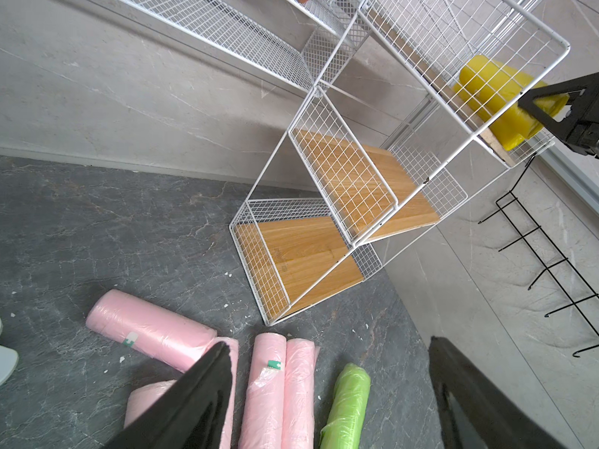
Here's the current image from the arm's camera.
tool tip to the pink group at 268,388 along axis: 13.9 cm
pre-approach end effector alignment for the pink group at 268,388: 8.4 cm to the left / 25.6 cm down
